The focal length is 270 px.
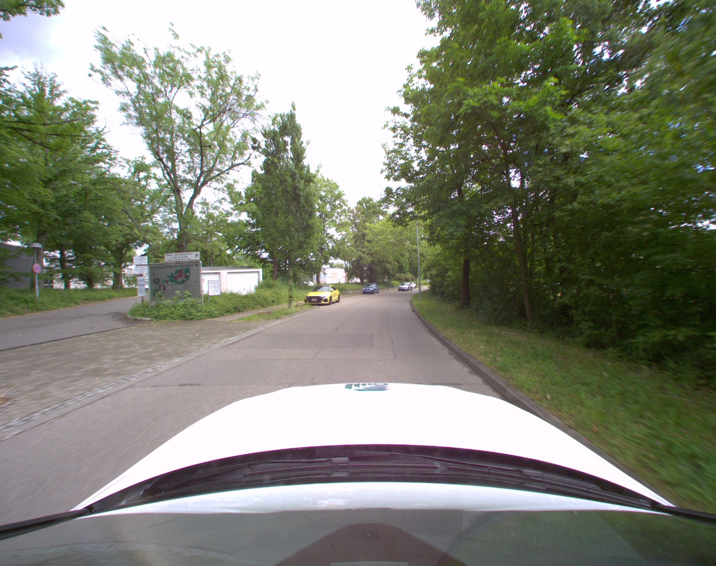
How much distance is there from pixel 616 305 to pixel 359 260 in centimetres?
4215

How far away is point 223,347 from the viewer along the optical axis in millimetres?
6743

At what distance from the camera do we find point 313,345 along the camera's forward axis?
6732mm

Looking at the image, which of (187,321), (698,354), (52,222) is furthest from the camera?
(52,222)

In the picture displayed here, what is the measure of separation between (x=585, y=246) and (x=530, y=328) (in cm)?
298

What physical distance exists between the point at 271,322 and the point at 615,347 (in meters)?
10.00

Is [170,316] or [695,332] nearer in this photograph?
[695,332]

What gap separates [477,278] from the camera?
11.4 m

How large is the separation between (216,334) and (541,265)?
9.71m

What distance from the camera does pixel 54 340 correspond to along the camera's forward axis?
8.26m

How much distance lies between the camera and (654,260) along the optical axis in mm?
3923

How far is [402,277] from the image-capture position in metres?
64.8

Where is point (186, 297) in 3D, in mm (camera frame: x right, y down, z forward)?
(-8363, 736, 12691)

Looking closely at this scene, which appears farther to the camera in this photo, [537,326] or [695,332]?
[537,326]

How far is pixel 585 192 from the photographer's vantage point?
478cm

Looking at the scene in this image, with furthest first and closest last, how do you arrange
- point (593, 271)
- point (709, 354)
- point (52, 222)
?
1. point (52, 222)
2. point (593, 271)
3. point (709, 354)

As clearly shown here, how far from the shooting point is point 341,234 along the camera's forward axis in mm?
38493

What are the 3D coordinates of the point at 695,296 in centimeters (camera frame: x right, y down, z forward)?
(482, 21, 388)

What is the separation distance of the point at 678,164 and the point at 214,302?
15.8m

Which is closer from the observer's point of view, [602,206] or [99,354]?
[602,206]

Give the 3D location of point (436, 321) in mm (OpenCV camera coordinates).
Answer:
(2476, 1352, 9077)

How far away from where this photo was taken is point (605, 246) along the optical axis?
4.87 meters

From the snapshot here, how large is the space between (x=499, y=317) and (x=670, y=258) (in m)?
4.63
